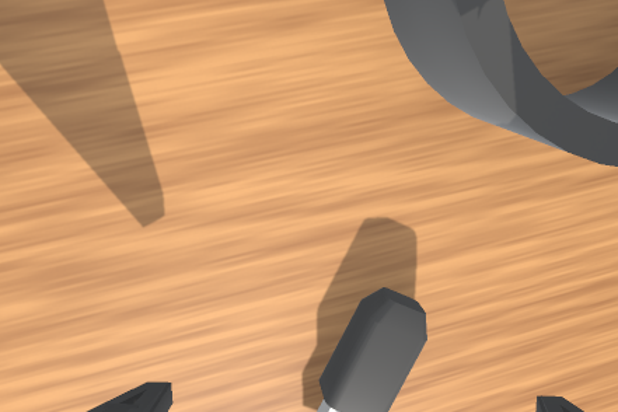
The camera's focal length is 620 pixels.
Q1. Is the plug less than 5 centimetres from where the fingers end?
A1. yes

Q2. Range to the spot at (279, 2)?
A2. 14.9 centimetres

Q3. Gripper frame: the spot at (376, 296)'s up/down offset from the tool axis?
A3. up: 1.0 centimetres

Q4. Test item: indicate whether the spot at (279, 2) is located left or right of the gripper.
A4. left

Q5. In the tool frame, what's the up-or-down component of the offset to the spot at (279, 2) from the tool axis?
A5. up: 8.6 centimetres

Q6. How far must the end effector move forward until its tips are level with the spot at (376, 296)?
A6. 3.1 centimetres

